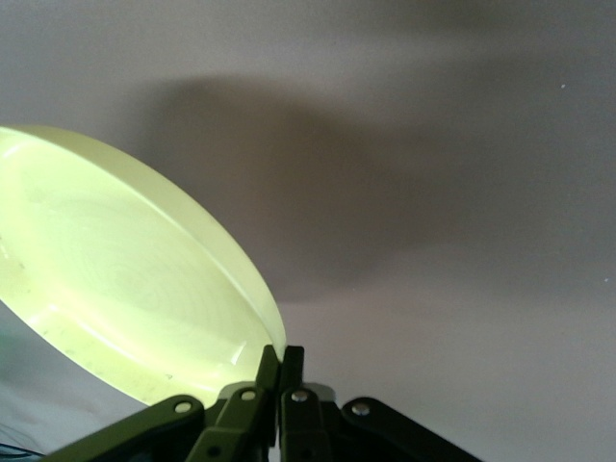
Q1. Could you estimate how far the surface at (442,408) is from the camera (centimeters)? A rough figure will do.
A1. Estimated at 36 centimeters.

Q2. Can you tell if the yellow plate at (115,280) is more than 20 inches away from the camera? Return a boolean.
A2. False

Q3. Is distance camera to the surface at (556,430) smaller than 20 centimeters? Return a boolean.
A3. False

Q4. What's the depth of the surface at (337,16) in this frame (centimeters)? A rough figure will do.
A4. The surface at (337,16) sits about 19 centimeters away.

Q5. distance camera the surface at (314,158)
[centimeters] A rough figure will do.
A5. Around 24 centimeters.

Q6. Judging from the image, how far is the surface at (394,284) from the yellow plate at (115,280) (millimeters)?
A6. About 188 millimeters.

